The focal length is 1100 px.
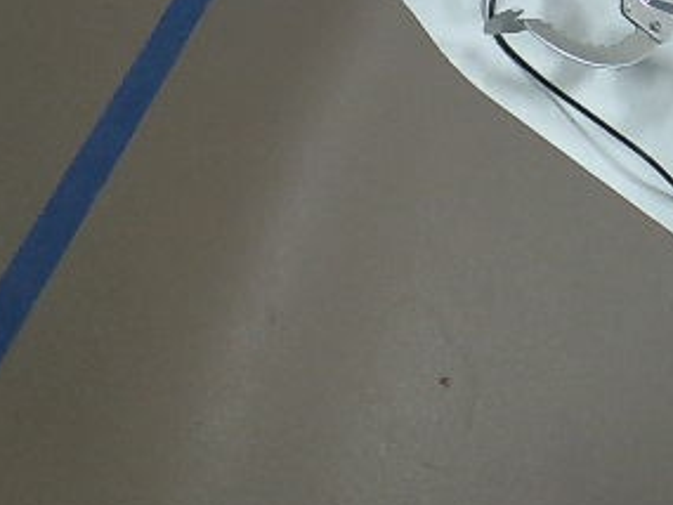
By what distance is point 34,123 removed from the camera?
11.26 inches

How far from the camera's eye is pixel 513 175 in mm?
382

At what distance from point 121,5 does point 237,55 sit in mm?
38

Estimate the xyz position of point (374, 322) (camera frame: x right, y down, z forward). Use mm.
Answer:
(11, 20, 322)

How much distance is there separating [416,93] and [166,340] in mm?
138

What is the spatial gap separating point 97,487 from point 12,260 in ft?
0.193

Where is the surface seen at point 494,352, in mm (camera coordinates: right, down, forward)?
(49, 31, 343)

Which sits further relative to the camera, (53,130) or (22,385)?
(53,130)

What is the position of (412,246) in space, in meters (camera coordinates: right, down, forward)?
(0.023, -0.002, 0.343)

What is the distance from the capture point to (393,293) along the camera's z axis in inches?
13.00

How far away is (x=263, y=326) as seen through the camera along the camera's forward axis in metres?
0.300

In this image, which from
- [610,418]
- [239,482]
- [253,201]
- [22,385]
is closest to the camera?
[22,385]

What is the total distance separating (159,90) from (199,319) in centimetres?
7.0

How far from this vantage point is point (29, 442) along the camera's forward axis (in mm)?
252

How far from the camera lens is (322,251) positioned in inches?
12.69

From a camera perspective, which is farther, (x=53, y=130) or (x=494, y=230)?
(x=494, y=230)

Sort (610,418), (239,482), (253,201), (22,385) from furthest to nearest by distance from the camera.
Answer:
1. (610,418)
2. (253,201)
3. (239,482)
4. (22,385)

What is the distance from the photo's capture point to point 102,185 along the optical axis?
29.0cm

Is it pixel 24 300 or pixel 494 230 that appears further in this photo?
pixel 494 230

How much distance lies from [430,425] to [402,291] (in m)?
0.041

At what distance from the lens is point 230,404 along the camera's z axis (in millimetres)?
285

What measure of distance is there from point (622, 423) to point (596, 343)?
0.027 metres

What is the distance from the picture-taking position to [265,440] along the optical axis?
0.286 m
